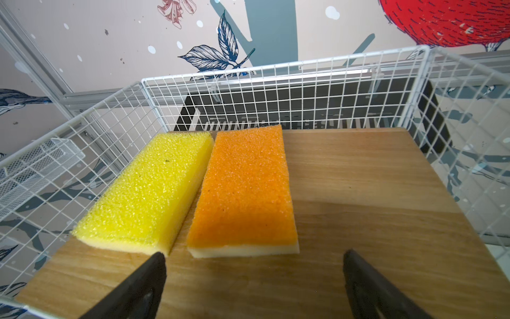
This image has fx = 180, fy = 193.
Suppose someone mistakenly exchanged the positions of the yellow sponge at column 133, row 222 and the shelved orange sponge at column 243, row 219. Would the shelved orange sponge at column 243, row 219 end up on the left or right of the yellow sponge at column 133, row 222 from this camera's view? Answer: left
Trimming a strip off just one side edge, which side, right or left, would you crop to cut out the shelved orange sponge at column 243, row 219 but keep the yellow sponge at column 133, row 222? Answer: right
